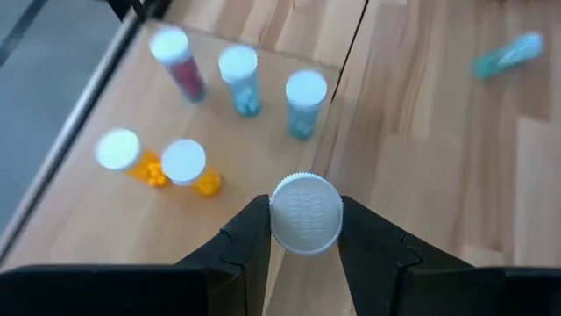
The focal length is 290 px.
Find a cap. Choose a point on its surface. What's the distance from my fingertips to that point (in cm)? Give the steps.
Where the fingertips would meet: pixel (308, 210), depth ≈ 11.0 cm
Cap: pixel (307, 202), depth ≈ 9.6 cm
Ahead = object depth - fingertip depth = 9.6 - 11.0 = -1.4 cm
Right of the fingertips ≈ -0.2 cm
Down from the fingertips ≈ -0.5 cm
Total distance = √(ahead² + right² + down²) = √((-1.4)² + (-0.2)² + (-0.5)²) = 1.5 cm
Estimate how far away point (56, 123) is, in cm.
118.4
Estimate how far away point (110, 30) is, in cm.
129.1
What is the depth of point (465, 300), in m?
0.04
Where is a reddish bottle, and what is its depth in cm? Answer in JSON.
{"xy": [170, 51], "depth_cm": 19.5}
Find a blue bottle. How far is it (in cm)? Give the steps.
Position in the image: (307, 83)
Opposite edges: (287, 104), (321, 104)
Apparent size = 321 - 287 = 34 px
True size ≈ 2.2 cm
Depth = focal length · true size / apparent size = 290 · 2.2 / 34 = 18.8 cm
